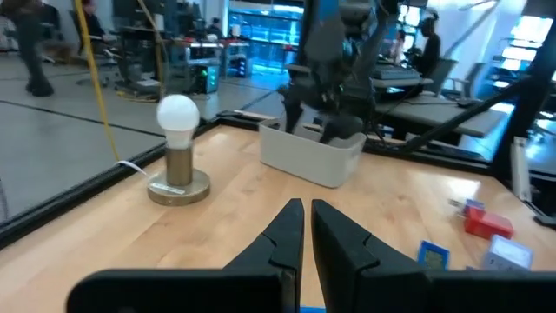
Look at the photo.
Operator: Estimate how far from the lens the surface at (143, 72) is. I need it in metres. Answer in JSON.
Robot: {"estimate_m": 4.38}
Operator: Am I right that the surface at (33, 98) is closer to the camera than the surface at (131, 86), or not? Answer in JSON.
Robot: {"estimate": true}
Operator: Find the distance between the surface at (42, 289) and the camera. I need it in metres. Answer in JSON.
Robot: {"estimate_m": 0.27}
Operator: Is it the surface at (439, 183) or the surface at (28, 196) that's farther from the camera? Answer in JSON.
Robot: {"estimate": "surface at (28, 196)"}
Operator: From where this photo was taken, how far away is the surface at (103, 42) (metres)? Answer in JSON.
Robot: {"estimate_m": 4.04}
